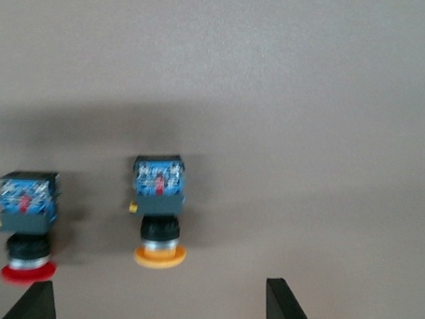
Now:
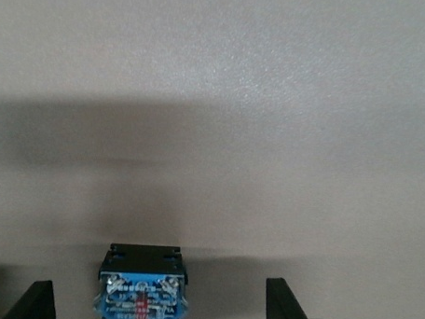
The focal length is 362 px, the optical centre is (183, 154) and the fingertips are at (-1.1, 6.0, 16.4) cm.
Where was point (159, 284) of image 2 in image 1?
[168, 168]
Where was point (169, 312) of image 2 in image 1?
[174, 185]
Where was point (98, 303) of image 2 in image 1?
[134, 183]
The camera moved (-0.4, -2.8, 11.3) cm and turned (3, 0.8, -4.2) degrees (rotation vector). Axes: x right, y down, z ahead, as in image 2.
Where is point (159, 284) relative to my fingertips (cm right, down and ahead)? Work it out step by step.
Same point in image 1: (168, 168)
Lens distortion: small
Corrected for the turn = (168, 168) rotated by (-3, -0.8, 4.2) degrees = (161, 186)
Parallax in y = 186 - 284 = -98 px
Pixels from centre = 186 - 154 = 32 px
Depth = (focal length * move down - pixels from centre * move ahead) / parallax = (362 * (-2.8) - 32 * 11.3) / (-98) = (-1013.6 - 361.6) / (-98) = -1375.2 / (-98) = 14.0 cm
Right of the camera = (x - centre x) * depth / focal length = (159 - 183) * 14.0 / 362 = -0.9 cm
Down from the camera = (y - centre y) * depth / focal length = (284 - 154) * 14.0 / 362 = 5.0 cm
Offset = (right, down, depth) - fingertips = (-0.9, 5.0, 14.0) - (-1.1, 6.0, 16.4) = (0.2, -1.0, -2.4) cm
If I closed now, would that point be between the fingertips? maybe
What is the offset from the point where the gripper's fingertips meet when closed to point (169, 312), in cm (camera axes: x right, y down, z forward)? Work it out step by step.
Same point in image 1: (174, 185)
Lens distortion: small
Corrected for the turn = (174, 185) rotated by (-3, -0.8, 4.2) degrees = (166, 203)
Parallax in y = 203 - 312 = -109 px
Pixels from centre = 203 - 154 = 49 px
Depth = (focal length * move down - pixels from centre * move ahead) / parallax = (362 * (-2.8) - 49 * 11.3) / (-109) = (-1013.6 - 553.7) / (-109) = -1567.3 / (-109) = 14.4 cm
Right of the camera = (x - centre x) * depth / focal length = (169 - 183) * 14.4 / 362 = -0.6 cm
Down from the camera = (y - centre y) * depth / focal length = (312 - 154) * 14.4 / 362 = 6.3 cm
Offset = (right, down, depth) - fingertips = (-0.6, 6.3, 14.4) - (-1.1, 6.0, 16.4) = (0.5, 0.3, -2.0) cm
If I closed now, would that point be between the fingertips? yes
